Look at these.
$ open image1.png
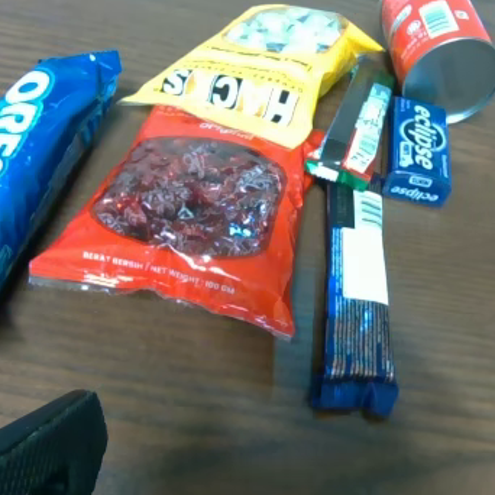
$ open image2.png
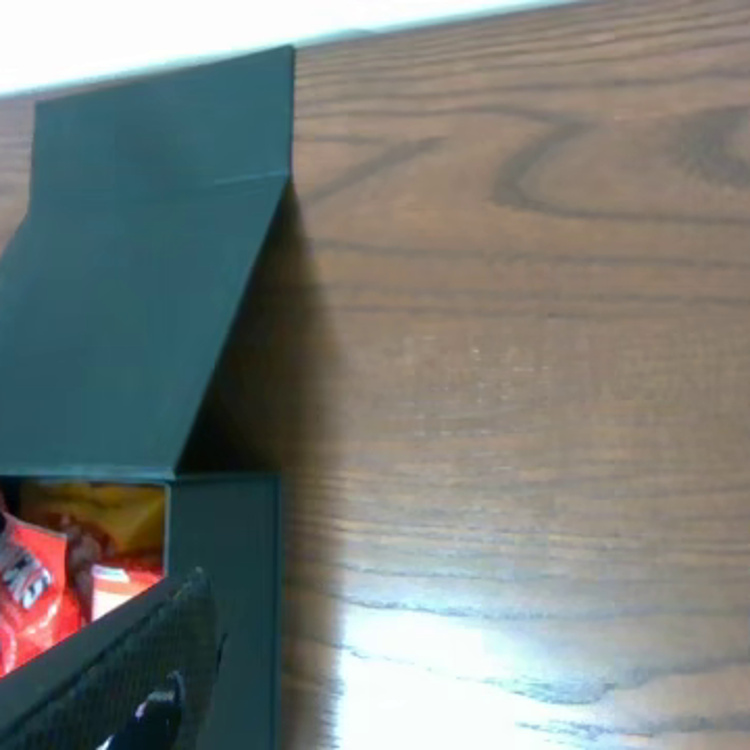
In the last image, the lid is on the left.
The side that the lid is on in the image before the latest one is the right.
